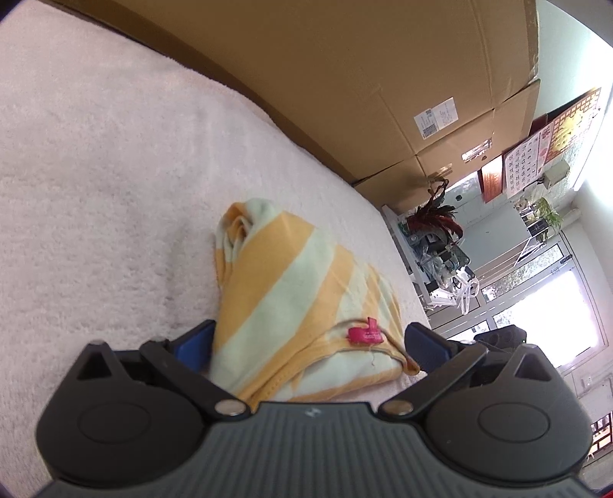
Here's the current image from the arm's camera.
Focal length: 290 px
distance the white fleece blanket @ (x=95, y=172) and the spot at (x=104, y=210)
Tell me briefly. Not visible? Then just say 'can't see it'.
From the white fleece blanket @ (x=95, y=172) to the spot at (x=104, y=210) it is 1.1 inches.
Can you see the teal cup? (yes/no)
no
